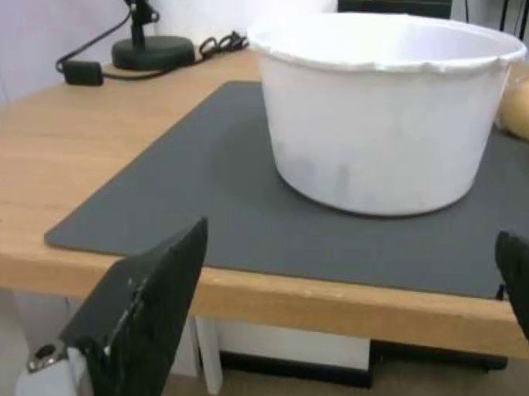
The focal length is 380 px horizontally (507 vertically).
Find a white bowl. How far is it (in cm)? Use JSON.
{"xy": [382, 101], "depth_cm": 25.2}
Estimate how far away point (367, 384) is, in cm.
118.3
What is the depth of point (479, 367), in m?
1.252
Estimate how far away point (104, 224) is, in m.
0.290
